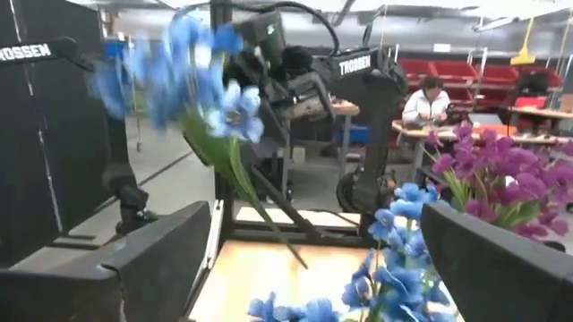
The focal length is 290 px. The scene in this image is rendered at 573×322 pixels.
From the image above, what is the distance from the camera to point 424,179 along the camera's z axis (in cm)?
238.9

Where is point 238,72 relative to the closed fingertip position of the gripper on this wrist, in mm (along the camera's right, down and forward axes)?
(-63, -114, 200)

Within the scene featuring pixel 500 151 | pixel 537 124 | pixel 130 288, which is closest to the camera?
pixel 130 288

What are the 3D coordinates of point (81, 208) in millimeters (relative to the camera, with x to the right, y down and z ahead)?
(-1724, 390, 2399)

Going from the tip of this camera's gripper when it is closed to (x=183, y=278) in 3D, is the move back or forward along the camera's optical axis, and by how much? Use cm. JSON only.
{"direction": "back", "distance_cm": 2.1}

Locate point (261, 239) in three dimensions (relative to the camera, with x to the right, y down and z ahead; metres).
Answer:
(-0.064, 0.189, 0.710)

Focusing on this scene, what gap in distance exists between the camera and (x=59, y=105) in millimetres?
2120

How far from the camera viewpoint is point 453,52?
3.848 meters

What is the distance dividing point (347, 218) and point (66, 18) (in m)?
2.588

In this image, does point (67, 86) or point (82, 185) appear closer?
point (67, 86)

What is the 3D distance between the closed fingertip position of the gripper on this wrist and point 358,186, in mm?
579

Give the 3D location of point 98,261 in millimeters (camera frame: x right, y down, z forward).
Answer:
(-40, 21, 60)

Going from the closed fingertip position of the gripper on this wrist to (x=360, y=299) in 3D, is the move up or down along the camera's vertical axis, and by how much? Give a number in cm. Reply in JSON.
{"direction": "down", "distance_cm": 8.6}

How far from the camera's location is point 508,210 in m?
0.324

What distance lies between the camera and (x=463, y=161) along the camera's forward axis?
1.170 feet

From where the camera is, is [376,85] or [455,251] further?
[376,85]

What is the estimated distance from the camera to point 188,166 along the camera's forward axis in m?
3.713

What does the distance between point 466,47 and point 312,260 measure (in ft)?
14.398

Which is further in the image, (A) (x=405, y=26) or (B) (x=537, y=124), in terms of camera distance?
(A) (x=405, y=26)

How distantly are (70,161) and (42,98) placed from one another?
50.5 centimetres

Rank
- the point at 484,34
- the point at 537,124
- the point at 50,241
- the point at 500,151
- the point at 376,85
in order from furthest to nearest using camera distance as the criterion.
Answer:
the point at 484,34, the point at 537,124, the point at 50,241, the point at 376,85, the point at 500,151

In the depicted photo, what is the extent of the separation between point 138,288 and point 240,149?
0.241 metres

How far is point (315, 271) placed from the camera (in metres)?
0.611

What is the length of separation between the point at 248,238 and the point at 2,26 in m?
2.119

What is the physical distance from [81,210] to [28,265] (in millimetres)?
610

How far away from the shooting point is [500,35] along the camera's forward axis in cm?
389.0

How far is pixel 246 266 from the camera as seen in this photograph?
24.37 inches
